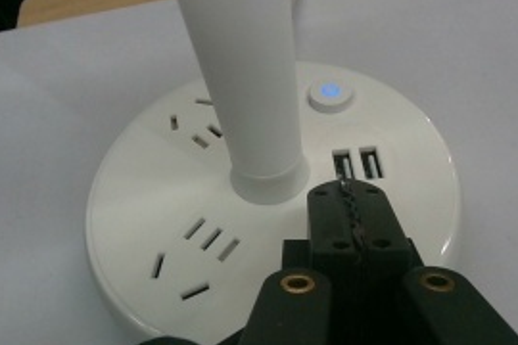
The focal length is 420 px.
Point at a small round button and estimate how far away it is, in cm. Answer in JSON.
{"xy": [329, 92], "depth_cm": 14.5}
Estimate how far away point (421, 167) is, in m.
0.13
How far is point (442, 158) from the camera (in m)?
0.13
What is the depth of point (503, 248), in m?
0.14
